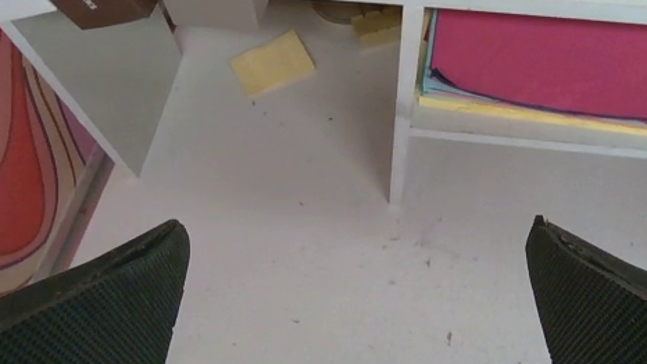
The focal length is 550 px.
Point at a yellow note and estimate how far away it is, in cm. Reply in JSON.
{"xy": [281, 63], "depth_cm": 56.1}
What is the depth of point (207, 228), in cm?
47.7
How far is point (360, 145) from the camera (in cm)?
51.6
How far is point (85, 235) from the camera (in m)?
0.478
